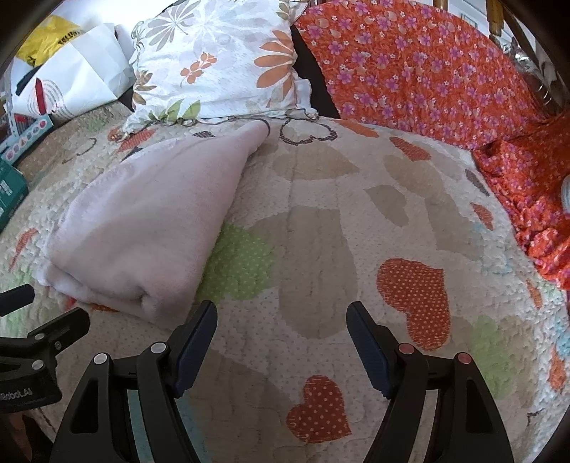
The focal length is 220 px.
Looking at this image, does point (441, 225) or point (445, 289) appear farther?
point (441, 225)

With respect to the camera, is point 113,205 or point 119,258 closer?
point 119,258

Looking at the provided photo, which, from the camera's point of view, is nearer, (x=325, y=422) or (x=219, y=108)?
(x=325, y=422)

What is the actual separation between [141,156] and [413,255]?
1.121 feet

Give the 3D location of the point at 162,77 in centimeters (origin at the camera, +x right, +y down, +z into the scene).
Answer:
(-25.8, -36.5, 31.9)

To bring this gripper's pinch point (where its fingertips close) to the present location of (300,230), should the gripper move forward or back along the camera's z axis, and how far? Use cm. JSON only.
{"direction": "forward", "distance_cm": 6.8}

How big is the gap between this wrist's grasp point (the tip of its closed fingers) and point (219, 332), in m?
0.050

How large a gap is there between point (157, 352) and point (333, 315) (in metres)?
0.120

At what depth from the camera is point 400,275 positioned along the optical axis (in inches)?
6.97

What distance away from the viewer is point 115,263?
120 millimetres

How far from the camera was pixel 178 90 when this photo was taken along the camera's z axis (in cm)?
32.9

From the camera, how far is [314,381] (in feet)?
0.388

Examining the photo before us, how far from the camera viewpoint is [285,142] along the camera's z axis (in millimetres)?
307

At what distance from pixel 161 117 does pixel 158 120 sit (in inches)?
0.59

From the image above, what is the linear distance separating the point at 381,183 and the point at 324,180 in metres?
0.081

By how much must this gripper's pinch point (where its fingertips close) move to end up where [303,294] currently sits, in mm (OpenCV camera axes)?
(15, -1, 30)

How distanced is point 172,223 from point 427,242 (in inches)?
9.68

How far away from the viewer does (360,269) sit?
6.99 inches

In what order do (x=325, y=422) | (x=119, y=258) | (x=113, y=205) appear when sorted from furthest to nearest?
(x=113, y=205), (x=119, y=258), (x=325, y=422)

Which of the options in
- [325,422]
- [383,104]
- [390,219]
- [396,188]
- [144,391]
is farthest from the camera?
[383,104]

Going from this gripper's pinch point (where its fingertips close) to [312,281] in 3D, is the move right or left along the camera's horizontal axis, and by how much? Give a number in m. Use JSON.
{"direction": "right", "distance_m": 0.023}

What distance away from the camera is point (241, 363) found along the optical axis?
124 mm

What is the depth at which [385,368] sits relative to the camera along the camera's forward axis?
61mm

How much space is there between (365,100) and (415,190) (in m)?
0.297

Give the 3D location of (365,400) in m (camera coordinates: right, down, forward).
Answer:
(0.055, 0.101, 0.109)

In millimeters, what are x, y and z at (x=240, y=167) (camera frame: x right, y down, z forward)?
(-40, -75, 199)

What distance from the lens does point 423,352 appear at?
0.130 m
